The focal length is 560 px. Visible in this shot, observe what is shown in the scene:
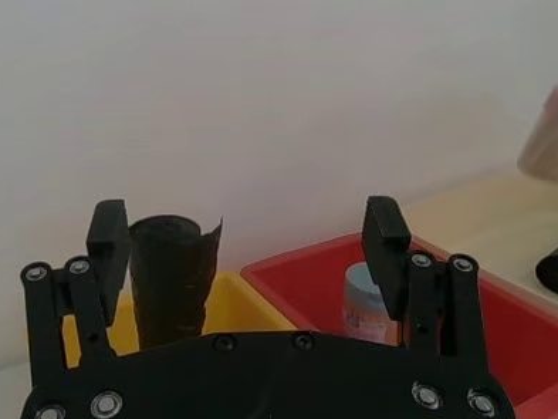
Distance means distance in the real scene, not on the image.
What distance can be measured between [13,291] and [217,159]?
216 mm

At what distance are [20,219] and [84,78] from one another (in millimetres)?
129

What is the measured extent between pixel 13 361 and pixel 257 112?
31.8 centimetres

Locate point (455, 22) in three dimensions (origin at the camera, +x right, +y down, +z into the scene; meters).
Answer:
(0.213, -0.227, 0.671)

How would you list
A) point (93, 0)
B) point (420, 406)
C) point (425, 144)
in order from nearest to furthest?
1. point (420, 406)
2. point (93, 0)
3. point (425, 144)

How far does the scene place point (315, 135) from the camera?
58.4 cm

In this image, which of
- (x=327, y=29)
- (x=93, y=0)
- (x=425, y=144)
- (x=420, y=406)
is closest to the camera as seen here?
(x=420, y=406)

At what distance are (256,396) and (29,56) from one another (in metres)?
0.381

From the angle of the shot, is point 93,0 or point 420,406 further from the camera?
point 93,0

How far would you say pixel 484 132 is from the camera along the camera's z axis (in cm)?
78.1

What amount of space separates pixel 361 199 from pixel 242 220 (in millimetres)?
167

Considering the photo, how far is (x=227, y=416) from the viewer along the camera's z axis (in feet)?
0.381

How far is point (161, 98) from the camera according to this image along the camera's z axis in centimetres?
48.3

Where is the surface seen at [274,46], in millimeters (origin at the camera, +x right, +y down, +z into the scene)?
(-4, -155, 521)

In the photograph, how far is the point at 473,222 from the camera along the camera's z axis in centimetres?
75.5

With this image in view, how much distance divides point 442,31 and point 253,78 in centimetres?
27.5

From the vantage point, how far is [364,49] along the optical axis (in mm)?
591

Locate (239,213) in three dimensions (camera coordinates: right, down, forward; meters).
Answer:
(-0.040, 0.004, 0.566)

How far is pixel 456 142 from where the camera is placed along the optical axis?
748 millimetres

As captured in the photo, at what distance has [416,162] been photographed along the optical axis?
27.90 inches

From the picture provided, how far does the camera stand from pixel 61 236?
1.574 ft

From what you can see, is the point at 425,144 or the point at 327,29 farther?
the point at 425,144

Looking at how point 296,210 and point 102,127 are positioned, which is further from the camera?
point 296,210
